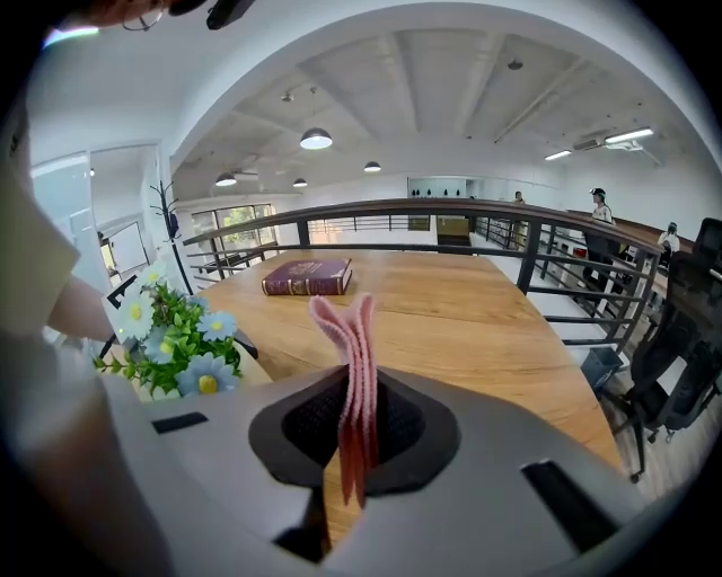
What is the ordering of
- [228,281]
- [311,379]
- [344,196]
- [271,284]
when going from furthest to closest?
[344,196], [228,281], [271,284], [311,379]

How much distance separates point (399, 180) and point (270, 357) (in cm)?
609.1

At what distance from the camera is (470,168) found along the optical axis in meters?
4.146

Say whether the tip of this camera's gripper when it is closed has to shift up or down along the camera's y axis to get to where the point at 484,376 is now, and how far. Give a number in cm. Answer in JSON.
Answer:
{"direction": "down", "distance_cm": 6.9}

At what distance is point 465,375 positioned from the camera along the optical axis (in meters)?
0.189

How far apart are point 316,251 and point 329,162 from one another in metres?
5.641

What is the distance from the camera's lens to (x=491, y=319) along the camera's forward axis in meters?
0.282

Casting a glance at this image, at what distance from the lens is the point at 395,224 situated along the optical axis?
5594 millimetres

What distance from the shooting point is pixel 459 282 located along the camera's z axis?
43.0 cm

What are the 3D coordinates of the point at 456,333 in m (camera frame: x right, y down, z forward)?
(0.159, 0.083, 0.263)

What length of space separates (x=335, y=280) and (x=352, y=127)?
16.983 feet

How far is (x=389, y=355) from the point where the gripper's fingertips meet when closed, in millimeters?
146

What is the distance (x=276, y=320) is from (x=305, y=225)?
0.822m

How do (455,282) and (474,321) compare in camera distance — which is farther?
(455,282)

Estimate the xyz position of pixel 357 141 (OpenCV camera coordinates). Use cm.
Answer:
(-16.6, -421.0, 417.9)

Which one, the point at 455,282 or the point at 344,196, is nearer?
the point at 455,282

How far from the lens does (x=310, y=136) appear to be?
1958mm

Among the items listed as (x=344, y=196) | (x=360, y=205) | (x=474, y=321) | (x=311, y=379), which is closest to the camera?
(x=311, y=379)

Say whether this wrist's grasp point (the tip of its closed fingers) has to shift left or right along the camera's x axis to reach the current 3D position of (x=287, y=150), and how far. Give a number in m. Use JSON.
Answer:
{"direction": "left", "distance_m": 2.125}

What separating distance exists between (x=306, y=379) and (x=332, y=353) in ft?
0.566

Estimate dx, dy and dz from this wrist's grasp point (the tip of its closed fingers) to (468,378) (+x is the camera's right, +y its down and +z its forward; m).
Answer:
(0.145, 0.069, 0.079)

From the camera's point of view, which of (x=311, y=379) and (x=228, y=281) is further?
(x=228, y=281)

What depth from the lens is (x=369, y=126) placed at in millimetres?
3584

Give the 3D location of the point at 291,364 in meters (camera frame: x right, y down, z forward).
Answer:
(-0.103, 0.117, 0.225)

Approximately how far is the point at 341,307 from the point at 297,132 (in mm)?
5040

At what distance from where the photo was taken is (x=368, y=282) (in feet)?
1.517

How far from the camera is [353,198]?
18.331 feet
